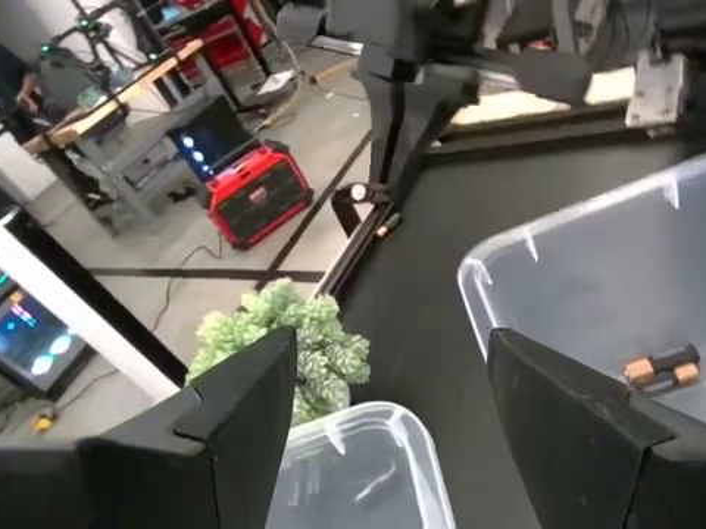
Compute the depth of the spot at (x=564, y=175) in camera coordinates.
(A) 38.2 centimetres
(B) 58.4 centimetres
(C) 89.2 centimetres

(B)

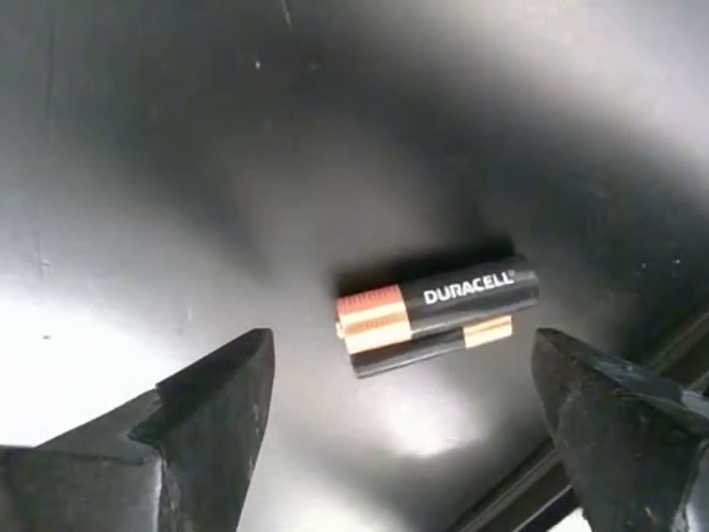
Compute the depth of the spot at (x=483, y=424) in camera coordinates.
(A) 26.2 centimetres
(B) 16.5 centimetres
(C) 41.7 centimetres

(B)

